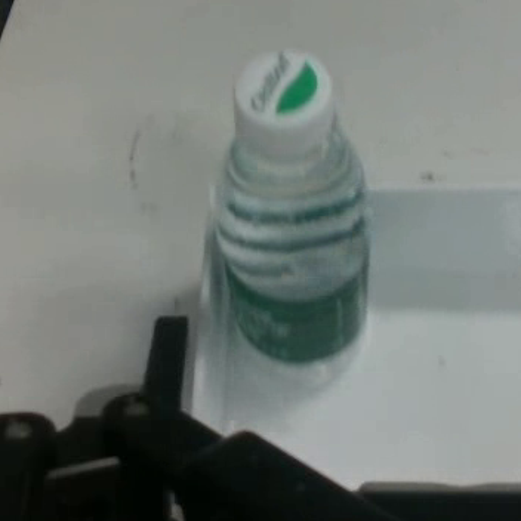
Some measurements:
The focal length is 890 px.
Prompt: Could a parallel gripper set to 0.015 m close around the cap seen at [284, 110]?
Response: no

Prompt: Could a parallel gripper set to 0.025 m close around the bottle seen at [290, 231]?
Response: no

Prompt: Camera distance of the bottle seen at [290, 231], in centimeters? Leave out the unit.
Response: 32.1

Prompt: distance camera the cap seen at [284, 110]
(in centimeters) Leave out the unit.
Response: 27.9

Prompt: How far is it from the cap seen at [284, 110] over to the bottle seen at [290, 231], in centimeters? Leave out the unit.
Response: 5.8

